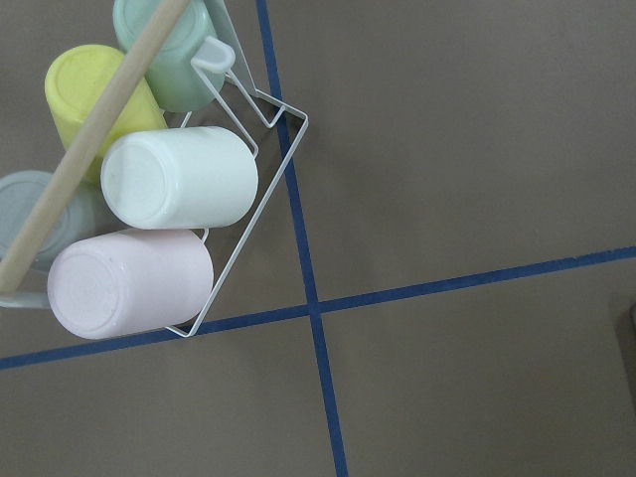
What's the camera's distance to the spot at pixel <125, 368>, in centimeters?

41 centimeters

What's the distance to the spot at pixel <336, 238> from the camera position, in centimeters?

42 centimeters

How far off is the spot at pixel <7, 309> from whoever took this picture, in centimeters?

42 centimeters

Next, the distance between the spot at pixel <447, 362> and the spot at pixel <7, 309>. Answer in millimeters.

401 millimeters

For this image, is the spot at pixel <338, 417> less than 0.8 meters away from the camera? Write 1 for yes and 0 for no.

1

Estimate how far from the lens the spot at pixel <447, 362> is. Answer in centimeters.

40 centimeters

